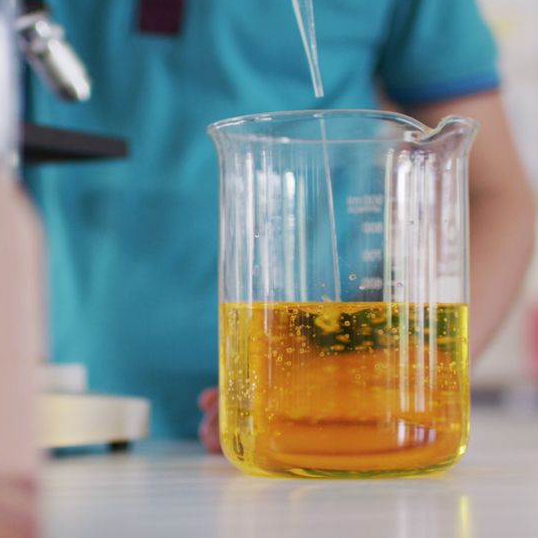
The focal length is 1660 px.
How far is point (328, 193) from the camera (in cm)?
56.3
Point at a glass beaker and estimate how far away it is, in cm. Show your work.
Location: (342, 293)
Edge pixels: (342, 111), (345, 475)
Size in the image = √((345 - 342)² + (475 - 111)²) = 364 px
Actual size ≈ 12.3 cm
Distance from the camera = focal length × actual size / size in the image = 1660 × 12.3 / 364 = 56.1 cm
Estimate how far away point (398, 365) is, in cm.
55.1
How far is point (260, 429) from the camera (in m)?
0.56
